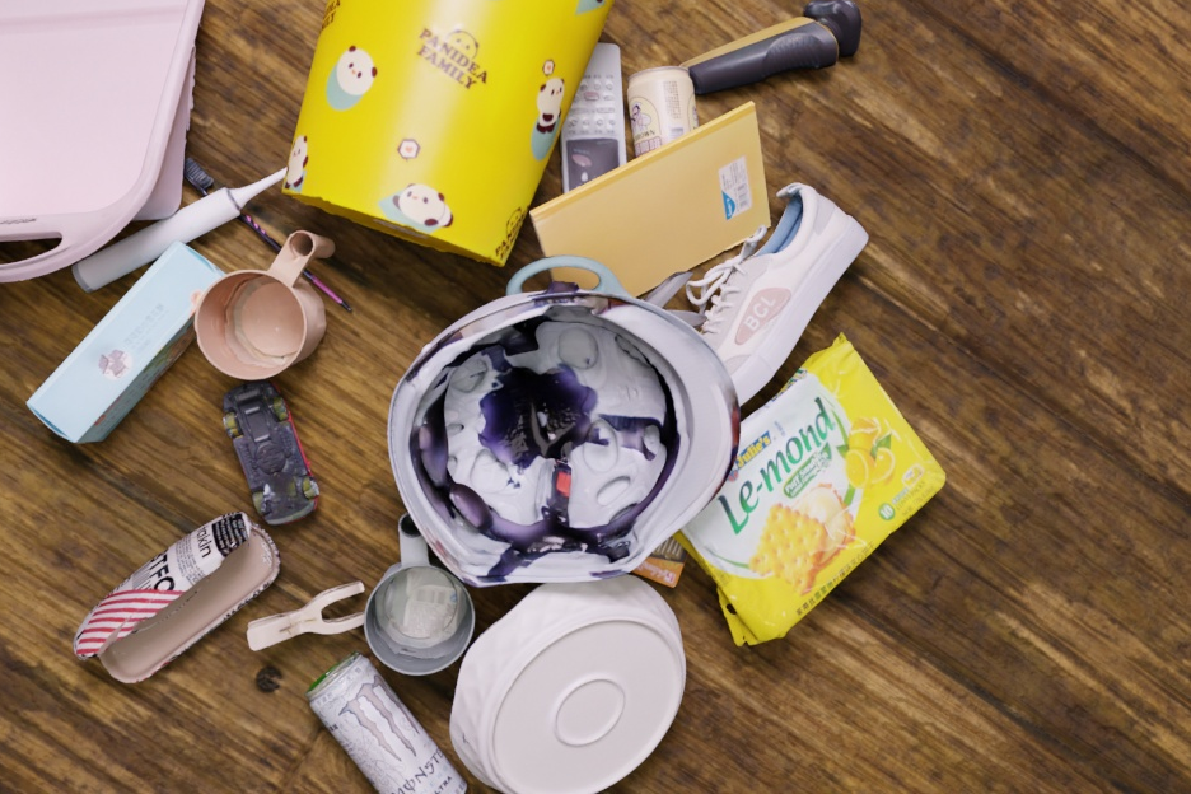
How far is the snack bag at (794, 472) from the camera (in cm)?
99.6
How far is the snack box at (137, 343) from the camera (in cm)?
93.6
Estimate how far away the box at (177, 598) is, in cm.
93.7
